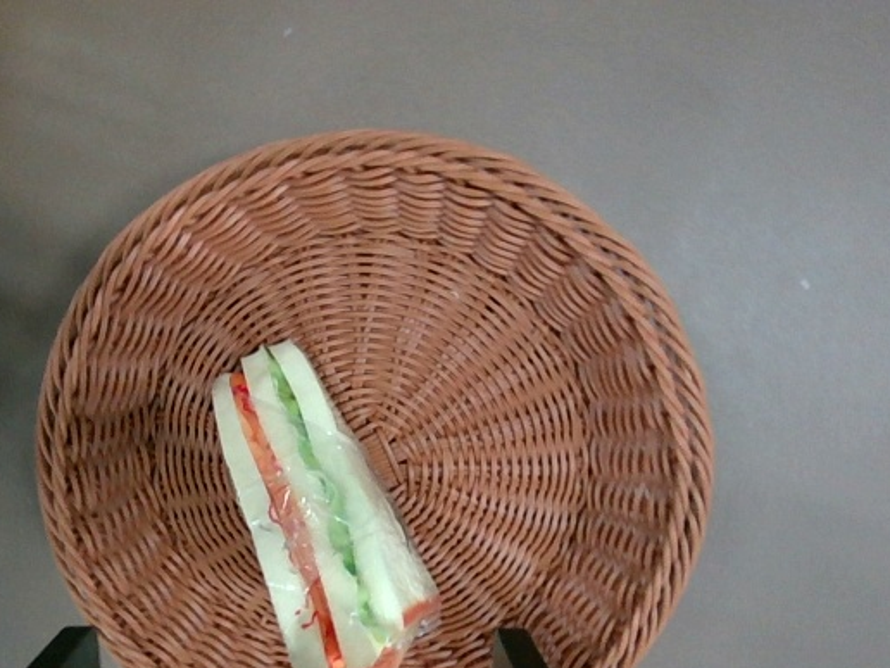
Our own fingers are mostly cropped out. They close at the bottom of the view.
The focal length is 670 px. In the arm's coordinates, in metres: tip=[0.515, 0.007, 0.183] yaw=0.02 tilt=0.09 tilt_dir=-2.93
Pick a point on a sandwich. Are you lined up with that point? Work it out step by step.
Sandwich: pixel (318, 518)
Spot straight below the gripper: (337, 521)
Error right in the picture ≈ -0.008 m
Error up in the picture ≈ 0.000 m
Picture right, in the arm's axes = (cos(yaw), sin(yaw)) = (cos(0.02), sin(0.02)) = (1.000, 0.020)
Picture up, in the arm's axes = (-sin(yaw), cos(yaw)) = (-0.020, 1.000)
Move = error right × picture right + error up × picture up = -0.008 × (1.000, 0.020) + 0.000 × (-0.020, 1.000) = (-0.008, 0.000) m
Goal = tip + move = (0.515, 0.007) + (-0.008, 0.000) = (0.507, 0.007) m
Length of the move = √((-0.008)² + 0.000²) = 0.008 m
Lined up (within 0.02 m)? 0.008 < 0.02, so yes
